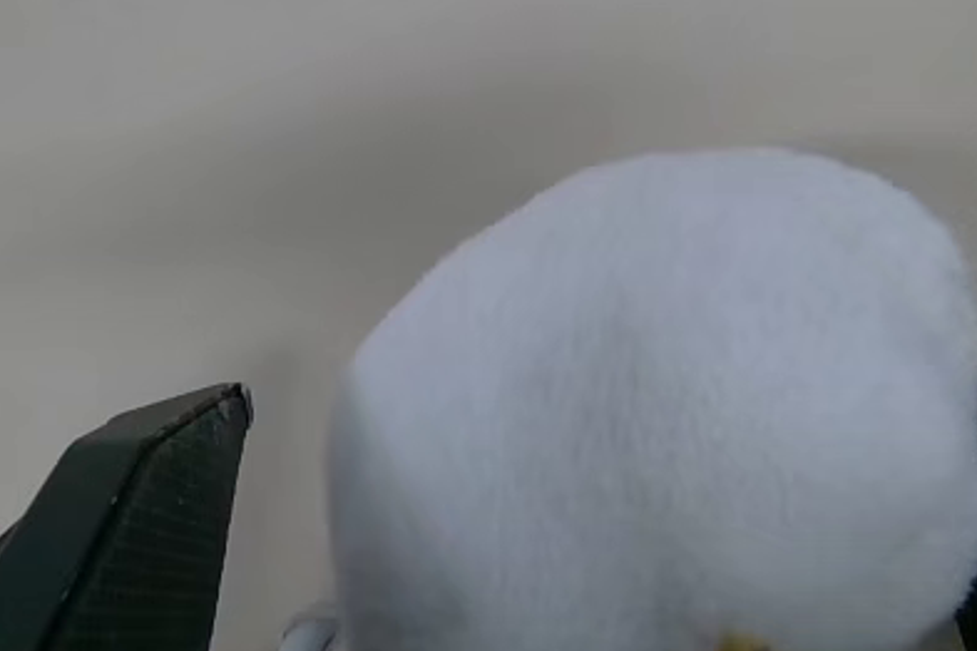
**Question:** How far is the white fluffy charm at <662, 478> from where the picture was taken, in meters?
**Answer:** ~0.072 meters.

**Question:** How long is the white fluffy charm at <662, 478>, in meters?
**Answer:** ~0.062 meters.

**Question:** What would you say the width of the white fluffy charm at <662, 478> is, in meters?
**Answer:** ~0.042 meters.

